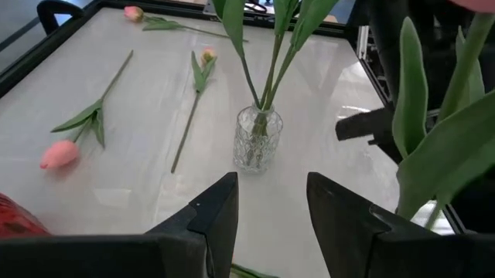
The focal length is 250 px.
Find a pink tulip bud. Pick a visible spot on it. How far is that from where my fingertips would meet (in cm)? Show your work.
Where the fingertips would meet: at (273, 185), depth ≈ 11.0 cm
Pink tulip bud: at (63, 153), depth ≈ 32.8 cm
Ahead = object depth − fingertip depth = 32.8 − 11.0 = 21.8 cm
Right of the fingertips ≈ -25.8 cm
Down from the fingertips ≈ -0.3 cm
Straight-line distance = √(ahead² + right² + down²) = √(21.8² + (-25.8)² + (-0.3)²) = 33.8 cm
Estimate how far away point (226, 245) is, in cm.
7.9
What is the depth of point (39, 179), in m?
0.323
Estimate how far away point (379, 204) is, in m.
0.375
